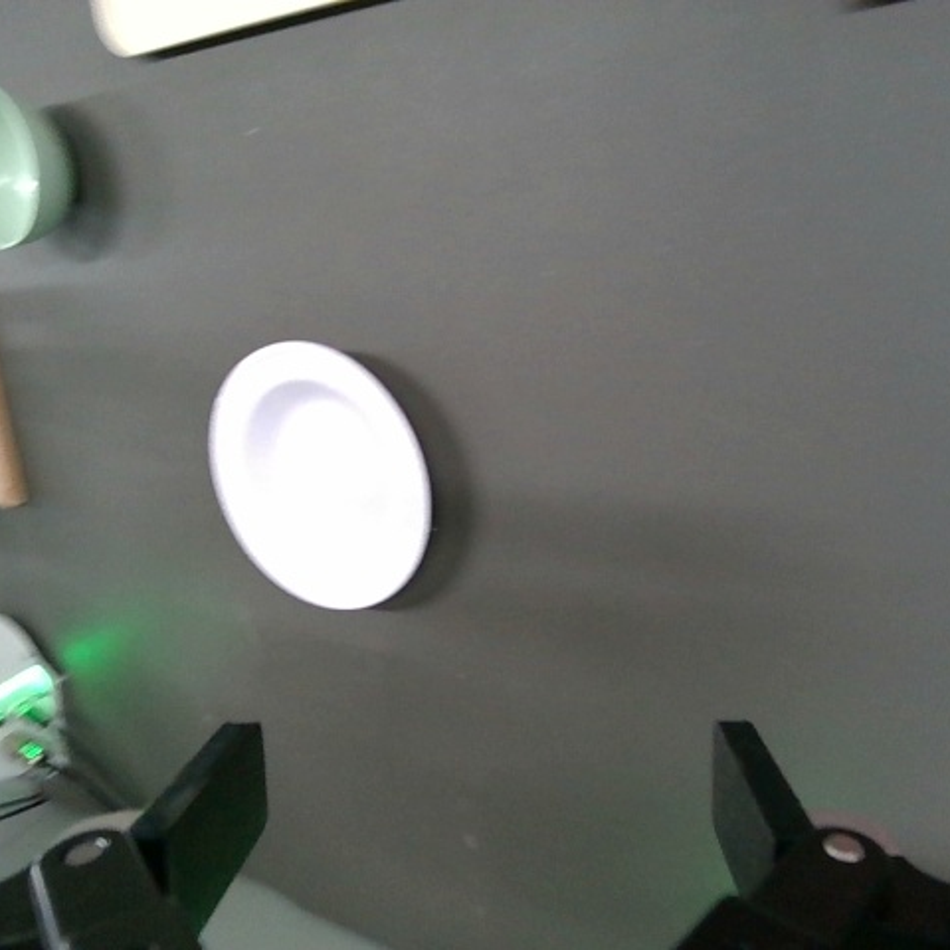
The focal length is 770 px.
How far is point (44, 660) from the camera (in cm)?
94.1
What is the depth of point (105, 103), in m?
0.643
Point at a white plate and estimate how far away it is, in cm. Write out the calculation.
Pixel: (317, 466)
Endpoints: (276, 345), (363, 606)
Apparent size = √((363 − 276)² + (606 − 345)²) = 275 px
True size ≈ 21.6 cm
Distance from the camera = focal length × true size / apparent size = 770 × 21.6 / 275 = 60.5 cm
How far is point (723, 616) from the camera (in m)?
0.513
